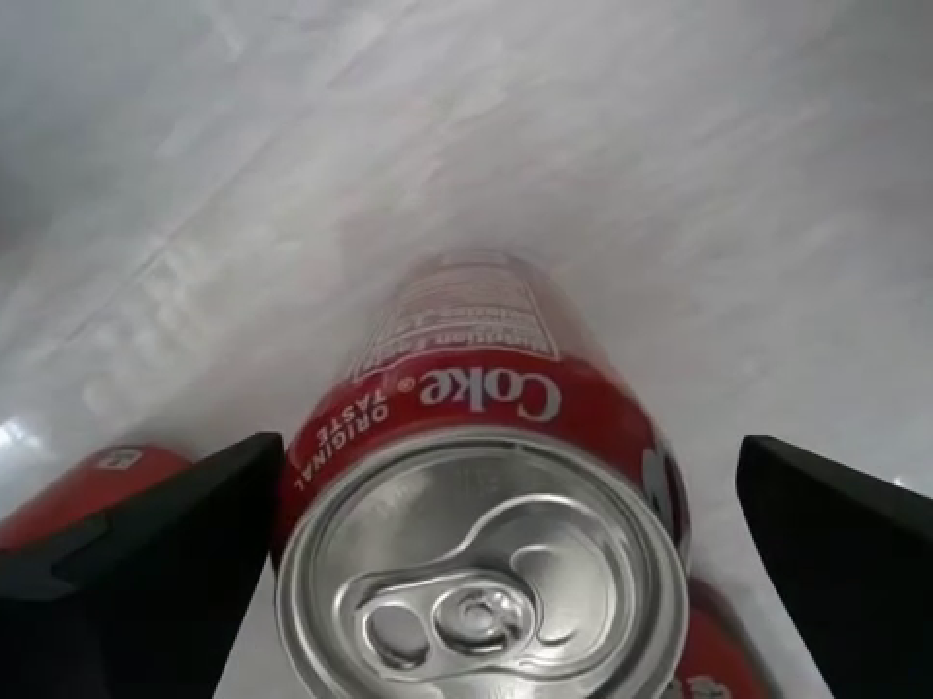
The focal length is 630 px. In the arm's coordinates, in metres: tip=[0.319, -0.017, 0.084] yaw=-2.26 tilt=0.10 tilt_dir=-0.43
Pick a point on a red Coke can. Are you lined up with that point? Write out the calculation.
Red Coke can: at (475, 564)
Going straight down, the gripper lands at: (489, 465)
Offset right in the image ≈ -0.003 m
Offset up in the image ≈ -0.003 m
Image right, in the arm's axes = (cos(yaw), sin(yaw)) = (cos(-2.26), sin(-2.26)) = (-0.636, -0.772)
Image up, in the arm's axes = (-sin(yaw), cos(yaw)) = (0.772, -0.636)
Move = offset right × image right + offset up × image up = -0.003 × (-0.636, -0.772) + (-0.003) × (0.772, -0.636) = (0.000, 0.004) m
Target = tip + move = (0.319, -0.017) + (0.000, 0.004) = (0.319, -0.013) m
Length of the move = √(0.000² + 0.004²) = 0.004 m
Lined up (within 0.02 m)? 0.004 < 0.02, so yes
